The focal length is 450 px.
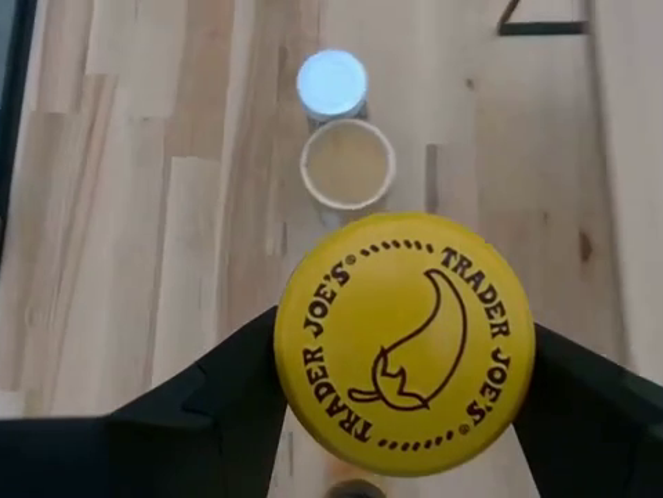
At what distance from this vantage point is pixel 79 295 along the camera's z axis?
1.273ft

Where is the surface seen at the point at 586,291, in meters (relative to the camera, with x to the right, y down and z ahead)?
(0.213, 0.035, 0.362)

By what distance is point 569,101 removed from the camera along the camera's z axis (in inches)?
15.18

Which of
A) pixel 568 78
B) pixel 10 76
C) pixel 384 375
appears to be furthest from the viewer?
pixel 10 76

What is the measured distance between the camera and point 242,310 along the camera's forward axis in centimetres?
37.7

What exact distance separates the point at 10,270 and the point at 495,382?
17.26 inches

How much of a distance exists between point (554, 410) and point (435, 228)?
3.8 cm

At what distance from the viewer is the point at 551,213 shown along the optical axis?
1.222 ft

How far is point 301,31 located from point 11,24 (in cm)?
26.8

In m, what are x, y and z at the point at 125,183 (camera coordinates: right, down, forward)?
(-0.179, -0.057, 0.400)

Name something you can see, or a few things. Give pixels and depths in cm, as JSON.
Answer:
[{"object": "lid", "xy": [290, 363], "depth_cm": 8.1}, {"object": "yellow-lidded jar", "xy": [404, 343], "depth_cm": 7.8}]

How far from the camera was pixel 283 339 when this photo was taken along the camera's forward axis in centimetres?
8.2

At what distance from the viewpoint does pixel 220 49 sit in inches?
16.25

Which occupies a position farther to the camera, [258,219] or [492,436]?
[258,219]

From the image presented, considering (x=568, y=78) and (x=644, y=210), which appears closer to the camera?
(x=644, y=210)

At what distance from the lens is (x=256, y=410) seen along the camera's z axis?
74 millimetres

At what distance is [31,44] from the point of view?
42.4 cm

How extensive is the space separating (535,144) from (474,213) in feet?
0.27
